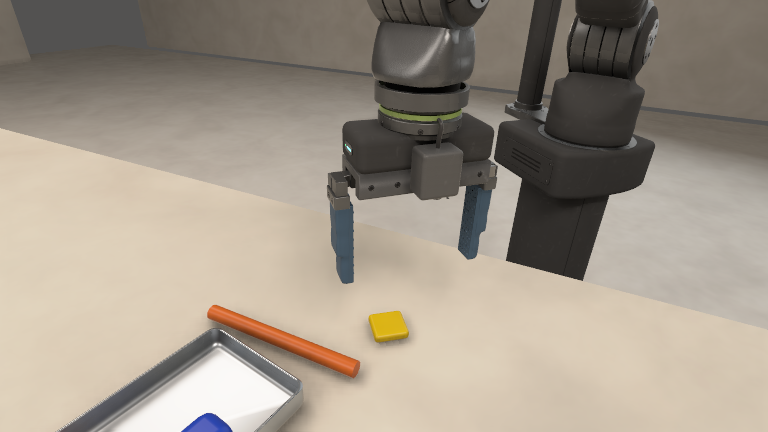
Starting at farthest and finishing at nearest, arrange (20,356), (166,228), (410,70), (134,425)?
(166,228) > (20,356) > (134,425) > (410,70)

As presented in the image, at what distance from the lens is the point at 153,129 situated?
3.419m

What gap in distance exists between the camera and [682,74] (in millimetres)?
4293

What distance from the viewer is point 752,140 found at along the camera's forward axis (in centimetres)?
361.5

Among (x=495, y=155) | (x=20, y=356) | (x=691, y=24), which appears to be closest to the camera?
(x=20, y=356)

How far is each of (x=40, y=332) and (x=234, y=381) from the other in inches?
8.57

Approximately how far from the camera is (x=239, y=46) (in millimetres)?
6413

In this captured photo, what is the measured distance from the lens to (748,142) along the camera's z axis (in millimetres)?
3564

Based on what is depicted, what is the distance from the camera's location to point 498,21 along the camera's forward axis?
188.67 inches

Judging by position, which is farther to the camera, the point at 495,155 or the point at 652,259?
the point at 652,259

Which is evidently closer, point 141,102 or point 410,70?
point 410,70

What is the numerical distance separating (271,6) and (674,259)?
226.41 inches

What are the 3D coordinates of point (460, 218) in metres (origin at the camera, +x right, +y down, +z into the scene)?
(0.405, 0.013, 2.279)

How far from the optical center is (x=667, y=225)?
227.7cm

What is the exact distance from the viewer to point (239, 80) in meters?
5.089

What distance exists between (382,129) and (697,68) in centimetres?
516.0

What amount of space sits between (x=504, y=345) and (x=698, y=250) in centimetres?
214.7

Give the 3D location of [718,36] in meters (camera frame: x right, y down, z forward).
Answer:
(3.147, -1.689, 4.053)

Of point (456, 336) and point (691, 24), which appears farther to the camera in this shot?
point (691, 24)

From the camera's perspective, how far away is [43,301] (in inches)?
18.46

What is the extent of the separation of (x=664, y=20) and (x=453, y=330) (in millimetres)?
4991

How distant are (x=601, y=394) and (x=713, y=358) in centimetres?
13.9

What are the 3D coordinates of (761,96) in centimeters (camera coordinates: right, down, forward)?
(359.8, -113.9, 410.7)
